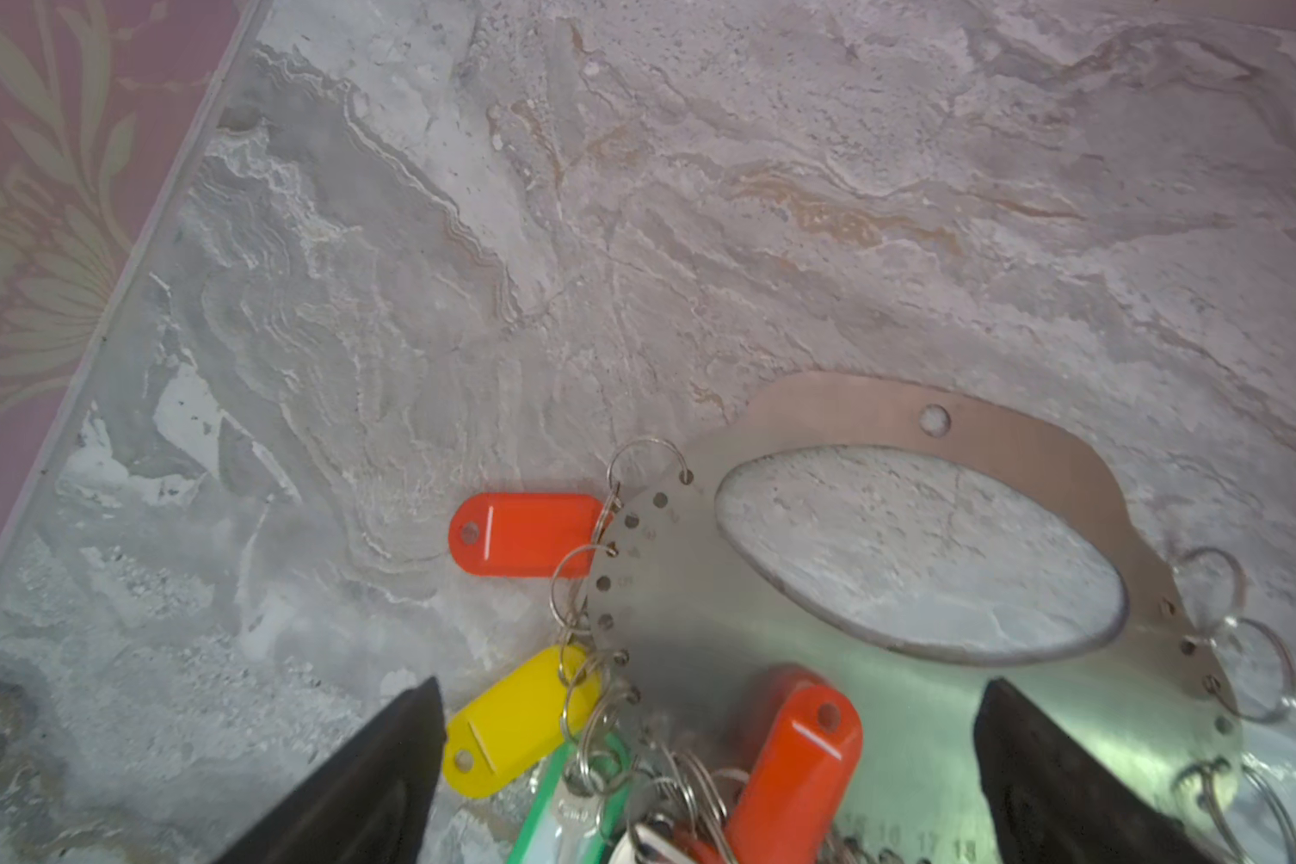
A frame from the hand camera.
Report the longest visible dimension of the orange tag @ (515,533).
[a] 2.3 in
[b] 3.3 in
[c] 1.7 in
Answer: [c] 1.7 in
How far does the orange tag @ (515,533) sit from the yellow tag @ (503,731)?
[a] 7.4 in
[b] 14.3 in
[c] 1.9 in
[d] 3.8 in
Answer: [c] 1.9 in
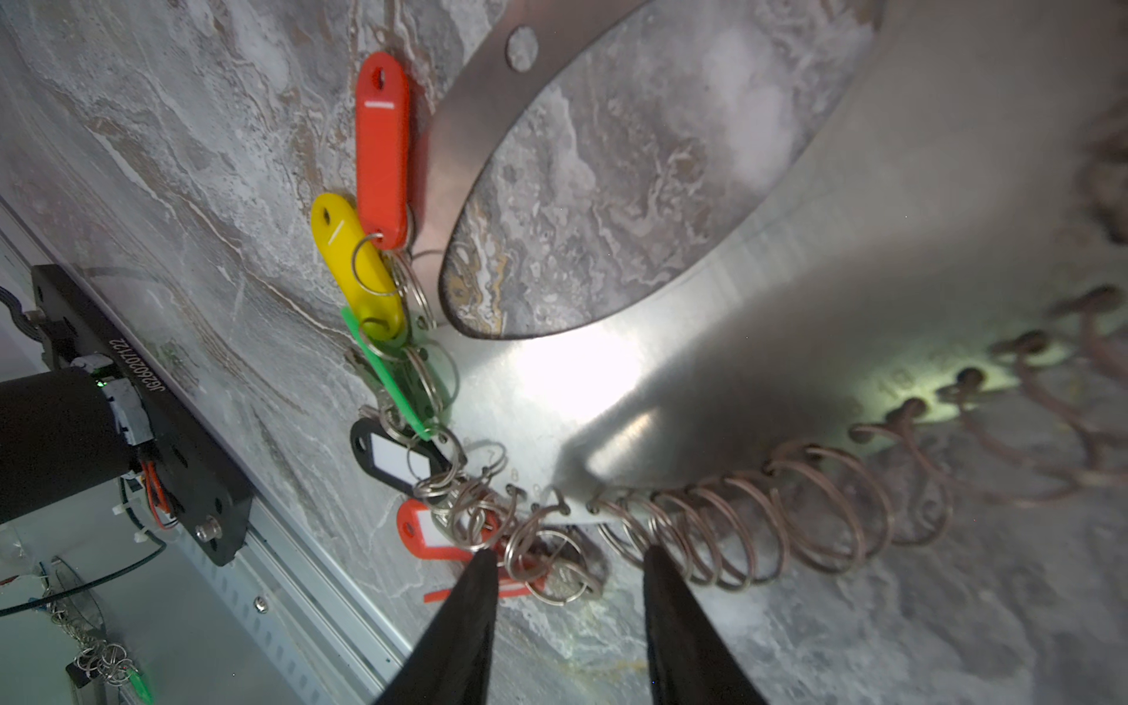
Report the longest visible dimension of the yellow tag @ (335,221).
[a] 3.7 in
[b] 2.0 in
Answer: [b] 2.0 in
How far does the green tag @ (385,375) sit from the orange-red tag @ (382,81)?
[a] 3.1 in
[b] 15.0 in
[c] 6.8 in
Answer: [a] 3.1 in
